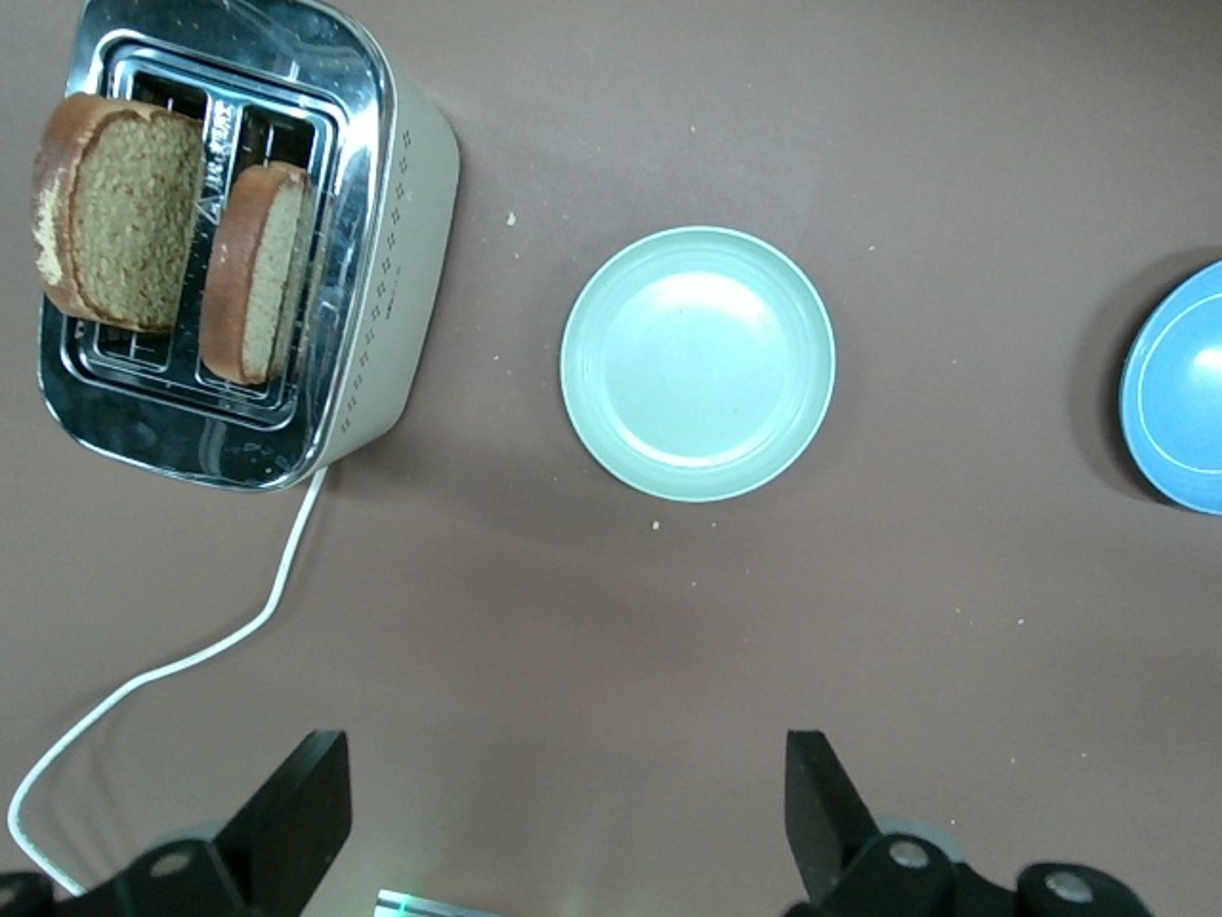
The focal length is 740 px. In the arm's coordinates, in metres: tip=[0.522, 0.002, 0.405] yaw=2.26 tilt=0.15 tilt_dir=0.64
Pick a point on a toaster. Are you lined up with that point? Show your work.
Toaster: pixel (287, 81)
Going straight down, the gripper lands at: (606, 422)
Offset right in the image ≈ -0.142 m
Offset up in the image ≈ 0.197 m
Image right, in the arm's axes = (cos(yaw), sin(yaw)) = (cos(2.26), sin(2.26)) = (-0.636, 0.772)
Image up, in the arm's axes = (-sin(yaw), cos(yaw)) = (-0.772, -0.636)
Move = offset right × image right + offset up × image up = -0.142 × (-0.636, 0.772) + 0.197 × (-0.772, -0.636) = (-0.062, -0.235) m
Goal = tip + move = (0.522, 0.002) + (-0.062, -0.235) = (0.460, -0.233) m
Length of the move = √((-0.062)² + (-0.235)²) = 0.243 m
Lined up (within 0.02 m)? 0.243 ≥ 0.02, so no
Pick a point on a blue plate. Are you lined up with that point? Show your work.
Blue plate: pixel (697, 354)
Going straight down, the gripper lands at: (606, 422)
Offset right in the image ≈ 0.069 m
Offset up in the image ≈ 0.049 m
Image right, in the arm's axes = (cos(yaw), sin(yaw)) = (cos(2.26), sin(2.26)) = (-0.636, 0.772)
Image up, in the arm's axes = (-sin(yaw), cos(yaw)) = (-0.772, -0.636)
Move = offset right × image right + offset up × image up = 0.069 × (-0.636, 0.772) + 0.049 × (-0.772, -0.636) = (-0.082, 0.022) m
Goal = tip + move = (0.522, 0.002) + (-0.082, 0.022) = (0.440, 0.024) m
Length of the move = √((-0.082)² + 0.022²) = 0.085 m
Lined up (within 0.02 m)? 0.085 ≥ 0.02, so no
